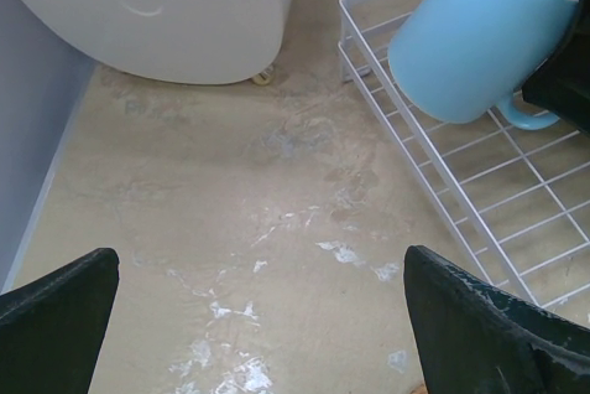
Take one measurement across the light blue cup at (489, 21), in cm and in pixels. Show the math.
Actual span: about 8.6 cm
Edges: (416, 8), (562, 34)
Span in the image = sqrt((562 - 416)^2 + (34 - 8)^2) = 148 px
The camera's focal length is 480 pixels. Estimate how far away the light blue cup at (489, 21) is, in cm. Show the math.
Distance = focal length * actual span / span in the image = 480 * 8.6 / 148 = 27.9 cm
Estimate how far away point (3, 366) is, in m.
0.087
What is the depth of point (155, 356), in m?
0.387
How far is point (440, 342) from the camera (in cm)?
11.5
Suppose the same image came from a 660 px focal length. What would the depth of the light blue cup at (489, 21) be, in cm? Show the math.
Distance = focal length * actual span / span in the image = 660 * 8.6 / 148 = 38.4 cm
